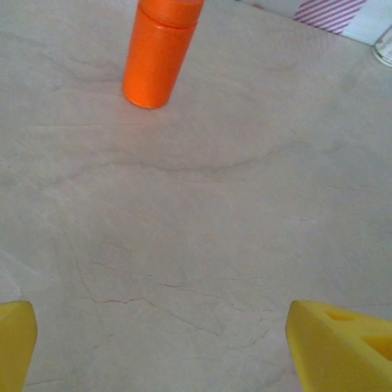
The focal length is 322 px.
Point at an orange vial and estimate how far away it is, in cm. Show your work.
Pixel: (159, 53)
Edges: (129, 44), (184, 56)
Span in pixels = sqrt((184 - 129)**2 + (56 - 44)**2) = 56 px
True span ~ 5.1 cm
Distance = focal length * true span / span in pixels = 322 * 5.1 / 56 = 29.3 cm
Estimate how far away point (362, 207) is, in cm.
33.2
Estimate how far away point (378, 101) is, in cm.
44.5
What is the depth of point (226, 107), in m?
0.357
